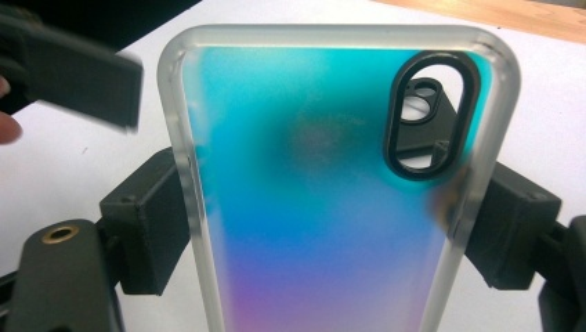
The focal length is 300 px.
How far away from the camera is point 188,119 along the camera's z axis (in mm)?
64

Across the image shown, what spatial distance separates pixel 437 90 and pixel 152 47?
1.208 feet

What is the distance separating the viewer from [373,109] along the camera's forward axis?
0.200ft

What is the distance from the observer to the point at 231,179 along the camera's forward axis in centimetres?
6.9

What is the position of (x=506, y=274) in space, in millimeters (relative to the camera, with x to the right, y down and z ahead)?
(52, 26, 72)

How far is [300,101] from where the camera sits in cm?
6.1

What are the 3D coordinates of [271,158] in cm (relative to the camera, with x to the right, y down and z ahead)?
(-0.5, -0.2, 6.7)

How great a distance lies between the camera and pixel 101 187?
275 mm

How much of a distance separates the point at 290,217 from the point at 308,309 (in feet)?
0.114

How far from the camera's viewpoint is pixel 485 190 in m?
0.073

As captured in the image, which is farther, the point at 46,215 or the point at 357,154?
the point at 46,215

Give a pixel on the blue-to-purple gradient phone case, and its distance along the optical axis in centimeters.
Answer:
(325, 192), 7.1 centimeters

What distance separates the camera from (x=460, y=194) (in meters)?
0.071

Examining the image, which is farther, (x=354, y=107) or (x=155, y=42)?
(x=155, y=42)

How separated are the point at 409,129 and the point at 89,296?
0.757 ft

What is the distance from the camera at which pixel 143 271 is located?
68 mm

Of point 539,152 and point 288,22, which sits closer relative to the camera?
point 539,152

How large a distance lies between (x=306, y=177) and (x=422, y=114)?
0.723 ft
